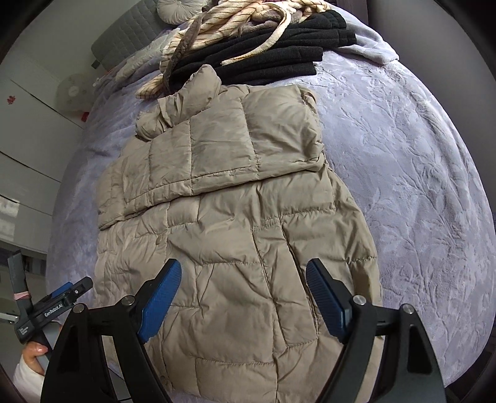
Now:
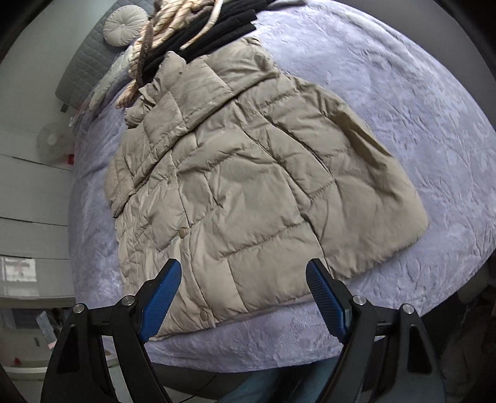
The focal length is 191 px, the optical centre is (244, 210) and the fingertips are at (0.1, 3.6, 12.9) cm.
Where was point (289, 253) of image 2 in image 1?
[248, 381]
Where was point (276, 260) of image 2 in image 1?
[236, 382]
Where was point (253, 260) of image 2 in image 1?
[217, 373]
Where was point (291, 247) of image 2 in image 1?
[252, 378]
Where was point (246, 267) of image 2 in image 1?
[209, 374]
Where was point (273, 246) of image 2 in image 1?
[238, 371]
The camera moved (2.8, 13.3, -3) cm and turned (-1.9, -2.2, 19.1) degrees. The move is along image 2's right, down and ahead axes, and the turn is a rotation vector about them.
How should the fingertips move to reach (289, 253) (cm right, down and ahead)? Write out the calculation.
In image 1: (248, 381)
Lens distortion: too large to triangulate
Estimated depth ≈ 19.5 cm
Right of the camera ≈ 4.7 cm
Down from the camera ≈ 4.5 cm
Offset = (right, down, depth) - fingertips = (4.7, 4.5, 19.5) - (0.1, 3.6, 12.9) = (4.6, 0.9, 6.6) cm
Between the fingers? no
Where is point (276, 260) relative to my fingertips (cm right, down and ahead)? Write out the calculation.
In image 1: (236, 382)
Lens distortion: too large to triangulate
Estimated depth ≈ 19.8 cm
Right of the camera ≈ 3.4 cm
Down from the camera ≈ 5.4 cm
Offset = (right, down, depth) - fingertips = (3.4, 5.4, 19.8) - (0.1, 3.6, 12.9) = (3.3, 1.8, 6.9) cm
Between the fingers? no
